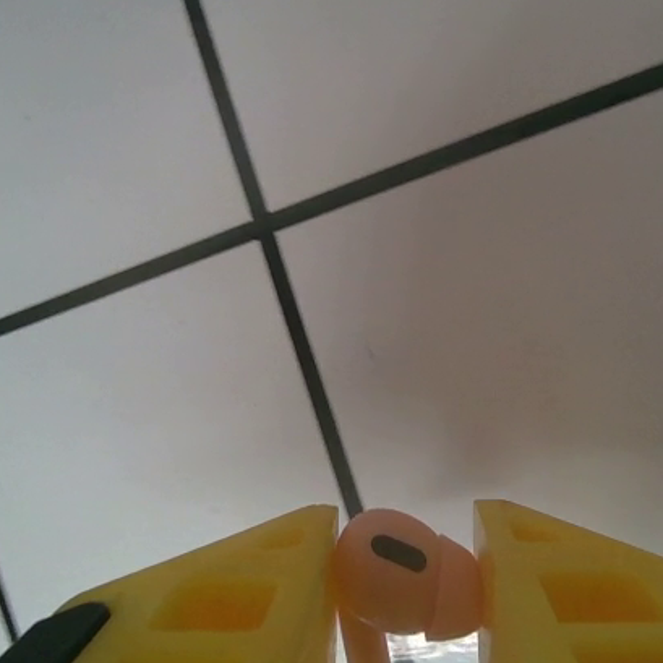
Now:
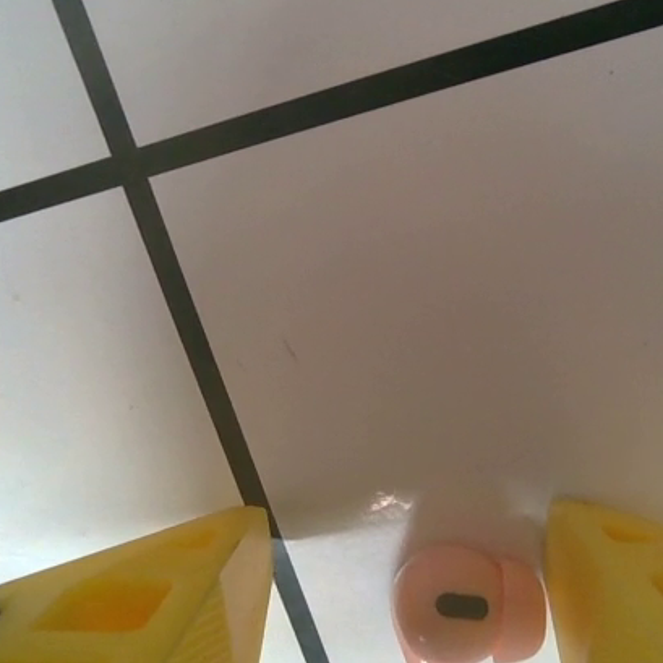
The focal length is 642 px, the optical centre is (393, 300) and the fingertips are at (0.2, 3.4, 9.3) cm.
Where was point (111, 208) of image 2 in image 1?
[249, 257]
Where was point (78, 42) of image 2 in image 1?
[231, 133]
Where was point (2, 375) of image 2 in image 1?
[167, 382]
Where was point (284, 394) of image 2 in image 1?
[368, 393]
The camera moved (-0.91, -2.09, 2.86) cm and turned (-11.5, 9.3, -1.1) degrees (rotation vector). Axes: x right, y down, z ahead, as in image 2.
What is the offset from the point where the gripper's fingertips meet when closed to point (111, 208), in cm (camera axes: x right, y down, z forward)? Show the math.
Same point in image 1: (249, 257)
Lens distortion: small
With the camera's turn undone = (249, 257) rotated by (11.5, -9.3, 1.1) degrees = (129, 114)
Parallax in y = 114 - 208 = -94 px
Pixels from centre = 114 - 300 = -186 px
Depth = (focal length * move down - pixels from centre * move ahead) / parallax = (642 * (-2.09) - (-186) * 2.86) / (-94) = (-1341.78 - (-531.96)) / (-94) = -809.82 / (-94) = 8.6 cm
Right of the camera = (x - centre x) * depth / focal length = (111 - 393) * 8.6 / 642 = -3.8 cm
Down from the camera = (y - centre y) * depth / focal length = (208 - 300) * 8.6 / 642 = -1.2 cm
From the fingertips = (right, down, depth) - fingertips = (-3.8, -1.2, 8.6) - (0.2, 3.4, 9.3) = (-4.0, -4.6, -0.7) cm
Between the fingers? no
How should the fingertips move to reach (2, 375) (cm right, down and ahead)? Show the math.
Same point in image 1: (167, 382)
Lens distortion: small
With the camera's turn undone = (167, 382) rotated by (11.5, -9.3, 1.1) degrees = (42, 248)
Parallax in y = 248 - 375 = -127 px
Pixels from centre = 248 - 300 = -52 px
Depth = (focal length * move down - pixels from centre * move ahead) / parallax = (642 * (-2.09) - (-52) * 2.86) / (-127) = (-1341.78 - (-148.72)) / (-127) = -1193.06 / (-127) = 9.4 cm
Right of the camera = (x - centre x) * depth / focal length = (2 - 393) * 9.4 / 642 = -5.7 cm
Down from the camera = (y - centre y) * depth / focal length = (375 - 300) * 9.4 / 642 = 1.1 cm
From the fingertips = (right, down, depth) - fingertips = (-5.7, 1.1, 9.4) - (0.2, 3.4, 9.3) = (-5.9, -2.3, 0.1) cm
Between the fingers? no
